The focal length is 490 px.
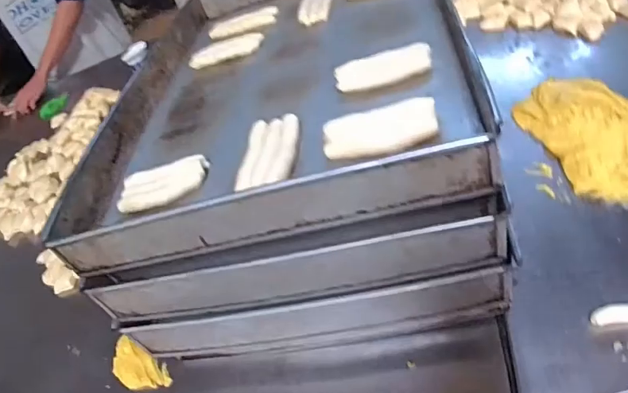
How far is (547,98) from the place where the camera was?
1.976 ft

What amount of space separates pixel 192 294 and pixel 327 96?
24.1cm

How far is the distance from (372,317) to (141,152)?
0.339 metres

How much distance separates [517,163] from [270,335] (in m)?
0.369

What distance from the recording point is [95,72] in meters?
1.309

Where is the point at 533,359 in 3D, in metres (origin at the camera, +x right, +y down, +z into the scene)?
(0.209, 0.160, 0.422)

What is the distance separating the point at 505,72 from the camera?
27.62 inches

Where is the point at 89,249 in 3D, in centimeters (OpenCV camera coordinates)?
(-20.5, 4.5, 40.6)

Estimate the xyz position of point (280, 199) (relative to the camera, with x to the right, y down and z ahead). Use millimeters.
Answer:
(-24, 2, 352)

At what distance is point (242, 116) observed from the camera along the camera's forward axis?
0.540 meters

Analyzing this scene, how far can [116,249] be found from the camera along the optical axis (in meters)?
0.407

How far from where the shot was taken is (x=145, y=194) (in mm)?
472

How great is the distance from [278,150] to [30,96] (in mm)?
1106

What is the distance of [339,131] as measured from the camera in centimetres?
43.2

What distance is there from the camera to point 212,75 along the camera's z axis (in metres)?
0.653

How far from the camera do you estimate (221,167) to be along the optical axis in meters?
0.480

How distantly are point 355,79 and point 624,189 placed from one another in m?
0.344
